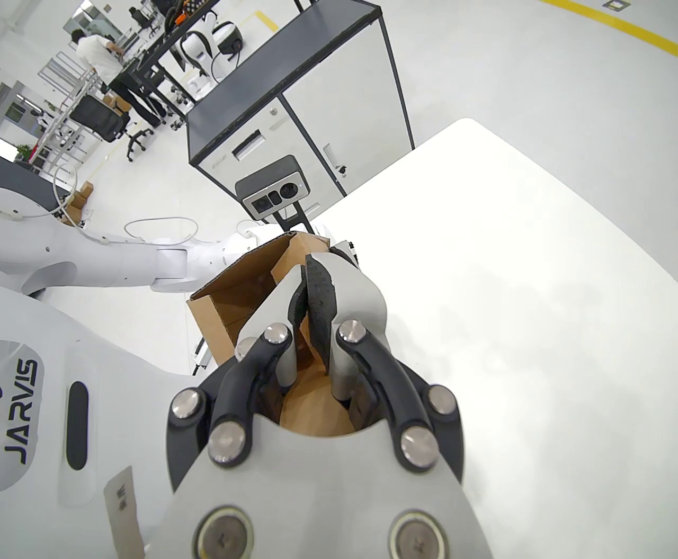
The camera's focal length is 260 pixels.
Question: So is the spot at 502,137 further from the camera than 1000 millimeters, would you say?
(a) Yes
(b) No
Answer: a

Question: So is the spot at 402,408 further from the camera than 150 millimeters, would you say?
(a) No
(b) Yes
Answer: a

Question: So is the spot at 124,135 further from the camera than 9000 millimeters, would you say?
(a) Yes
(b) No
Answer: b

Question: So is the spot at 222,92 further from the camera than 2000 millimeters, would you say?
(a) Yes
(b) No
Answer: b

